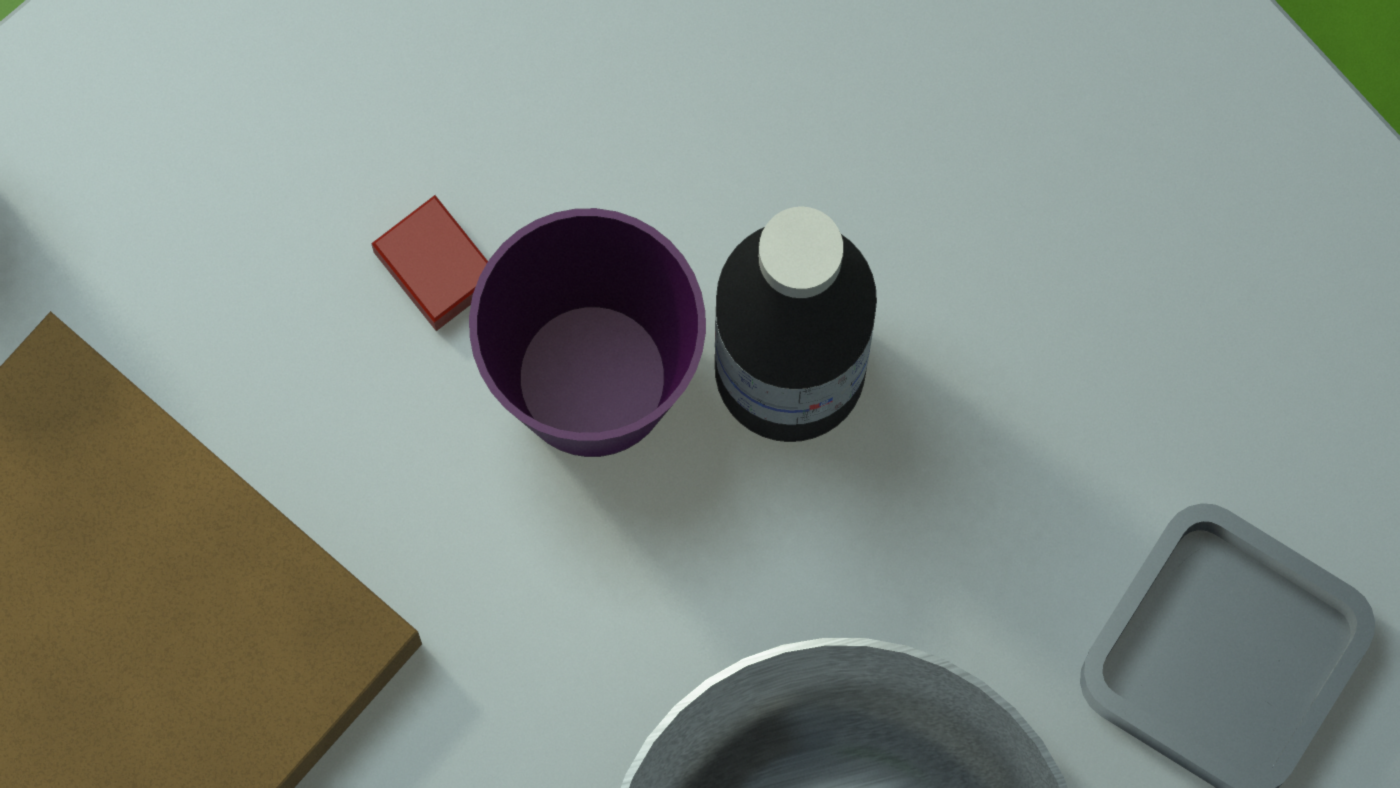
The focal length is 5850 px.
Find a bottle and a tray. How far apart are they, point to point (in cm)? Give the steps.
Bottle: pixel (793, 327), depth ≈ 214.3 cm
Tray: pixel (1227, 650), depth ≈ 229.2 cm
Difference across the image ≈ 21.3 cm
Depth difference = 229.2 - 214.3 = 14.9 cm
Total distance = √(difference across the image² + depth difference²) = √(21.3² + 14.9²) = 26.0 cm
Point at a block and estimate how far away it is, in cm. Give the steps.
Location: (432, 261)
Opposite edges: (401, 220), (469, 305)
Span in pixels = √((469 - 401)² + (305 - 220)²) = 109 px
True span ≈ 4.3 cm
Distance from the camera = focal length × true span / span in pixels = 5850 × 4.3 / 109 = 230.8 cm
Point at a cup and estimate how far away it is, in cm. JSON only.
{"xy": [587, 328], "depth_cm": 231.4}
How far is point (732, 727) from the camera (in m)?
2.270
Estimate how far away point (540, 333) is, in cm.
231.4
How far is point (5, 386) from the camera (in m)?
2.276
